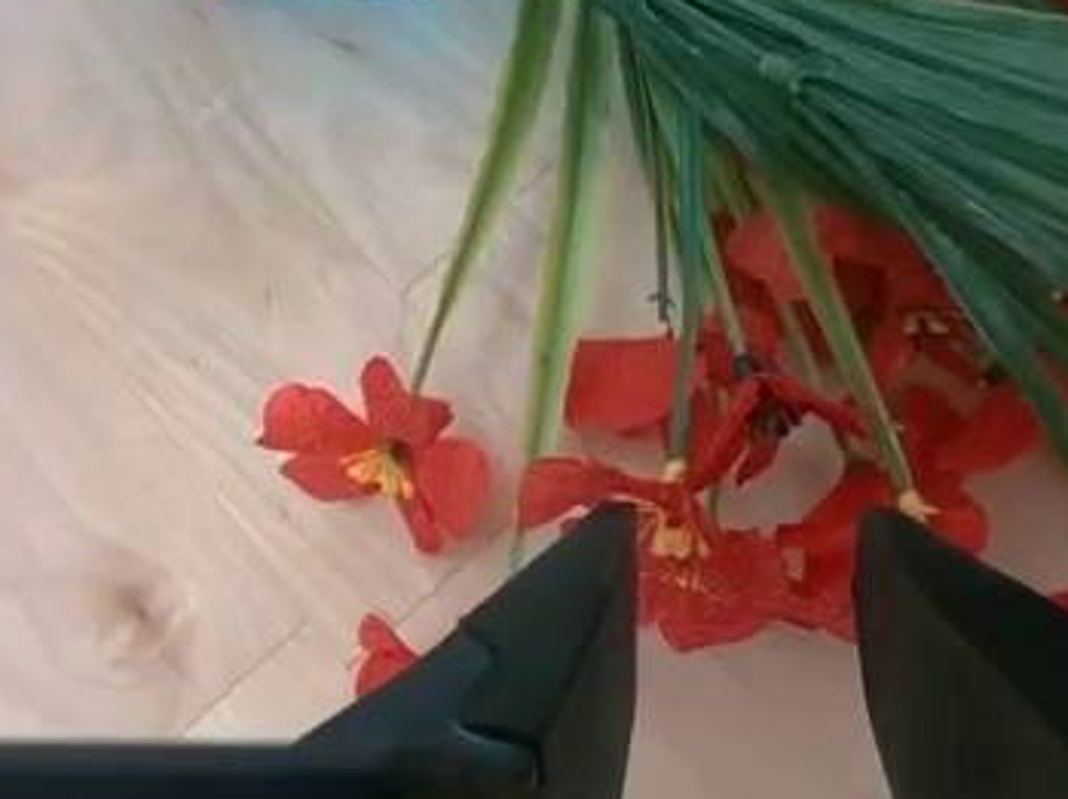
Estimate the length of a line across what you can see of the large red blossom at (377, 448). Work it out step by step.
Actual size: about 4.1 cm
Edge pixels: (288, 386), (479, 520)
Size in the image = sqrt((479 - 288)^2 + (520 - 386)^2) = 233 px
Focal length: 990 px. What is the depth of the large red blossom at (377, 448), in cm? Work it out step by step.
Depth = focal length * actual size / size in the image = 990 * 4.1 / 233 = 17.4 cm
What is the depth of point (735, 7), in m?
0.147
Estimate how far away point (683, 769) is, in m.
0.153
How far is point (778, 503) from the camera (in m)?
0.156
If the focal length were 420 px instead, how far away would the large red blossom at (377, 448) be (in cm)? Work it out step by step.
Depth = focal length * actual size / size in the image = 420 * 4.1 / 233 = 7.4 cm
